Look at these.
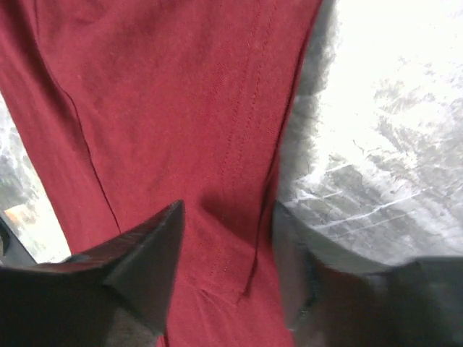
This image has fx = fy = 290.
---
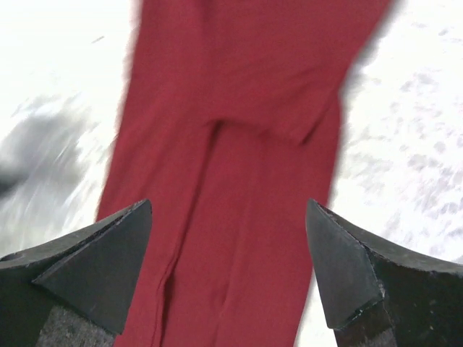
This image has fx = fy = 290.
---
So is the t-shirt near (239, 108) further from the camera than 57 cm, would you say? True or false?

False

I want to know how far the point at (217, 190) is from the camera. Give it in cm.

30.7

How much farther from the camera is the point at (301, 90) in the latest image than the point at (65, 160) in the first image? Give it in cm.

3.8

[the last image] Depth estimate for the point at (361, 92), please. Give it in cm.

26.0

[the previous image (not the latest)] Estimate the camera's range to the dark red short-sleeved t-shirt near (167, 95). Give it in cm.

15.4

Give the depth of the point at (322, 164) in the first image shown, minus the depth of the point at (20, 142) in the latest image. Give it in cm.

-28.0

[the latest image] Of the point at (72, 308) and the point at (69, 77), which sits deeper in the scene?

point at (69, 77)

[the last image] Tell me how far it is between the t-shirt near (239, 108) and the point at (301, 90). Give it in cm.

6.4

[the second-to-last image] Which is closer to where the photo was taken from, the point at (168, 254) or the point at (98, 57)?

point at (168, 254)

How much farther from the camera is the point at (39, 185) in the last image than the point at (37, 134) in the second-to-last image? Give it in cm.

15.6

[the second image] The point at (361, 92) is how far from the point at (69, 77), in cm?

35.6

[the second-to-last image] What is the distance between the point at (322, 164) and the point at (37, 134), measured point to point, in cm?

24.3

